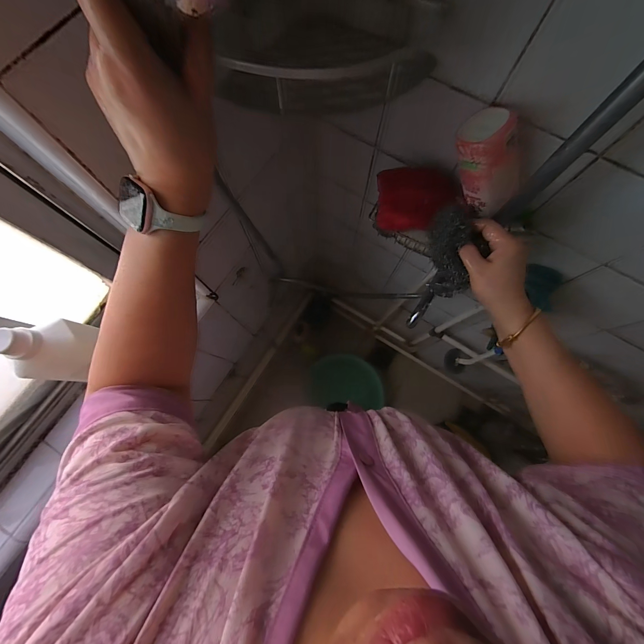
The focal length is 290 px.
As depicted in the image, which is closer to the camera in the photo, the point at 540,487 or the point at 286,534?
the point at 286,534

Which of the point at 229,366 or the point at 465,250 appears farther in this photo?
the point at 229,366

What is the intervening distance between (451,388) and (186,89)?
164.6cm

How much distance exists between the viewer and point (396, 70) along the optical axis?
323mm

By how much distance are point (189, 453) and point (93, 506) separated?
0.266ft

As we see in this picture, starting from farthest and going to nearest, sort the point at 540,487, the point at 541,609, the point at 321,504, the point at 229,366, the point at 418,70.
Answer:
the point at 229,366 → the point at 418,70 → the point at 540,487 → the point at 321,504 → the point at 541,609

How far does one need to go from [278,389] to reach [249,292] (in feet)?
2.166

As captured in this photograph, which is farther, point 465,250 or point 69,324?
point 69,324

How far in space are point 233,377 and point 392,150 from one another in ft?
3.247

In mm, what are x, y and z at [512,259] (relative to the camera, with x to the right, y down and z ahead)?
(232, -77, 353)

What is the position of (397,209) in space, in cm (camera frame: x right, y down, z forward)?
(13.2, -19.7, 50.6)

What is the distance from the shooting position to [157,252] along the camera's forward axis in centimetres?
26.1

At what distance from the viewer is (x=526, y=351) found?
362mm

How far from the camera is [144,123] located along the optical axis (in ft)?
0.650

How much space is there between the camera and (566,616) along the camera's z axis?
0.165 meters

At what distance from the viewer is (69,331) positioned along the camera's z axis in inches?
17.22

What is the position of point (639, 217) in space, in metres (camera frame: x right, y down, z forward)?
(0.455, -0.150, 0.416)

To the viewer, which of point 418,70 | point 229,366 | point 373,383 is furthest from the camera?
point 373,383

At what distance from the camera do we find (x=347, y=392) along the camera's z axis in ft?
4.616

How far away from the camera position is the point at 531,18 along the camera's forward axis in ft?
1.002

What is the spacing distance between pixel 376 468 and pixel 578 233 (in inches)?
20.40

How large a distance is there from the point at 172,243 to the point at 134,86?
0.114m

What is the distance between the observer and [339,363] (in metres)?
1.425
